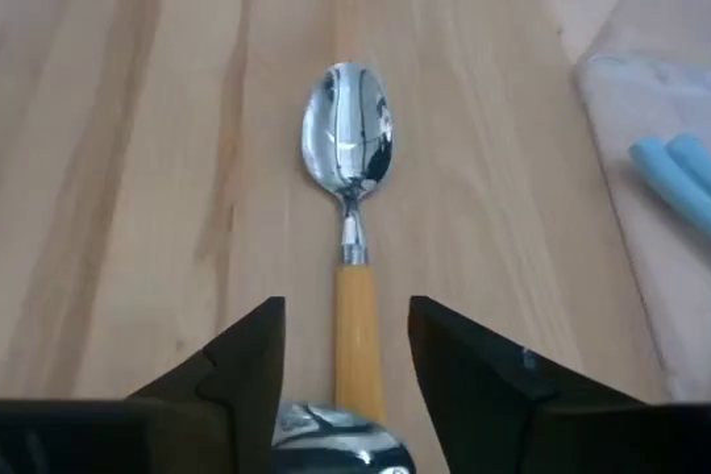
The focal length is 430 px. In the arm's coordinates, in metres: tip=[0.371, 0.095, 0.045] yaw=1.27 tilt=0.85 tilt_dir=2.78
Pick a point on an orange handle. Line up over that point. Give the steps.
Orange handle: at (360, 399)
Going straight down, the gripper lands at: (327, 352)
Error right in the image ≈ 0.009 m
Error up in the image ≈ -0.017 m
Image right, in the arm's axes = (cos(yaw), sin(yaw)) = (cos(1.27), sin(1.27)) = (0.296, 0.955)
Image up, in the arm's axes = (-sin(yaw), cos(yaw)) = (-0.955, 0.296)
Move = error right × image right + error up × image up = 0.009 × (0.296, 0.955) + (-0.017) × (-0.955, 0.296) = (0.019, 0.004) m
Goal = tip + move = (0.371, 0.095) + (0.019, 0.004) = (0.390, 0.099) m
Length of the move = √(0.019² + 0.004²) = 0.019 m
Already lined up (within 0.02 m)? 0.019 < 0.02, so yes
